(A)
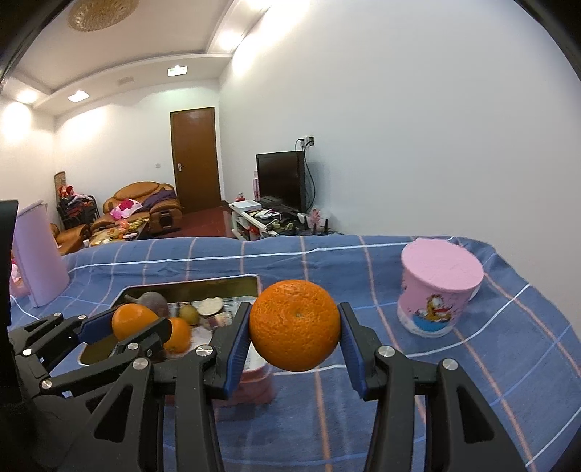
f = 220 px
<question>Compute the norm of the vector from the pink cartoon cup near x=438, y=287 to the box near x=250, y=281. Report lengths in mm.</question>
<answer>Around 218mm.</answer>
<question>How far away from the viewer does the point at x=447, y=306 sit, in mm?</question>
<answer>Around 183mm.</answer>
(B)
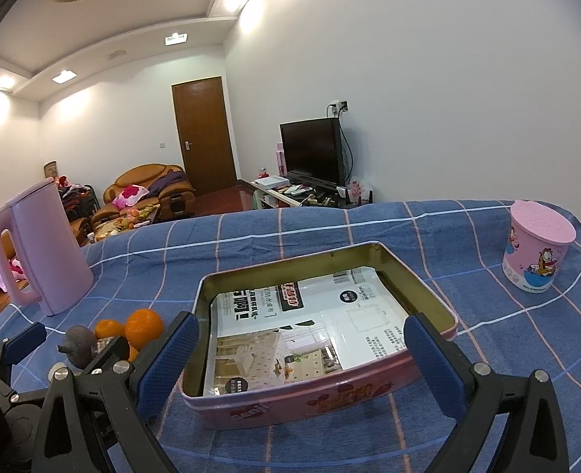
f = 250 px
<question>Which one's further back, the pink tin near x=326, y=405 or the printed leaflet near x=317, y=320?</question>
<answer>The printed leaflet.</answer>
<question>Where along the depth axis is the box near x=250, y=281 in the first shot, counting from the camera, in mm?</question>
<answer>Around 280mm.</answer>
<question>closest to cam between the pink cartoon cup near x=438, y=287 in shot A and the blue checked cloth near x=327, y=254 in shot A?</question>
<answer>The pink cartoon cup.</answer>
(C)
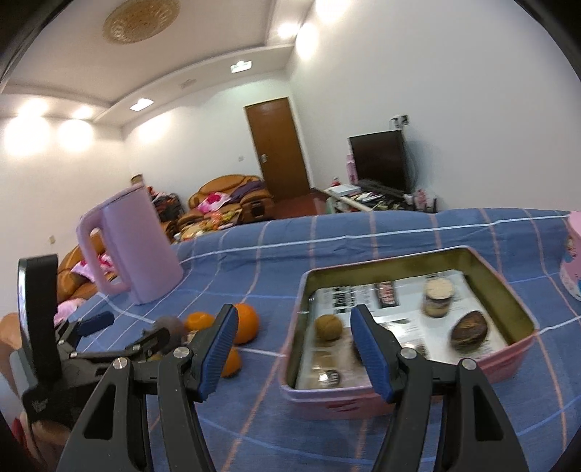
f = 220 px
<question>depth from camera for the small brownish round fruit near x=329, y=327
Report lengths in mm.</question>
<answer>Around 202mm.</answer>
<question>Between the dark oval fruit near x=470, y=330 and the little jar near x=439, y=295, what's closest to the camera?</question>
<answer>The dark oval fruit.</answer>
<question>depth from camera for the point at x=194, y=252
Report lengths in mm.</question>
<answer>Around 446mm.</answer>
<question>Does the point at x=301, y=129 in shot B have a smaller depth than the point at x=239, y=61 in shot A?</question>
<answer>Yes.</answer>
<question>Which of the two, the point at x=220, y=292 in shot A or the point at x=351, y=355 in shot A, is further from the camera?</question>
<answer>The point at x=220, y=292 in shot A.</answer>
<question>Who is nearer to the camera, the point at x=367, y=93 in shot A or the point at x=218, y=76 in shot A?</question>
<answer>The point at x=367, y=93 in shot A.</answer>
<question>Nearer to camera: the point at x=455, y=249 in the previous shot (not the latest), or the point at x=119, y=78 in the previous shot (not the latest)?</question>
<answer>The point at x=455, y=249 in the previous shot (not the latest).</answer>
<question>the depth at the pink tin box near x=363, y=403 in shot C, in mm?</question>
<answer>Around 113mm.</answer>
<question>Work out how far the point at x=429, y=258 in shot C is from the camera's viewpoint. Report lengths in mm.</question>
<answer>Around 222mm.</answer>
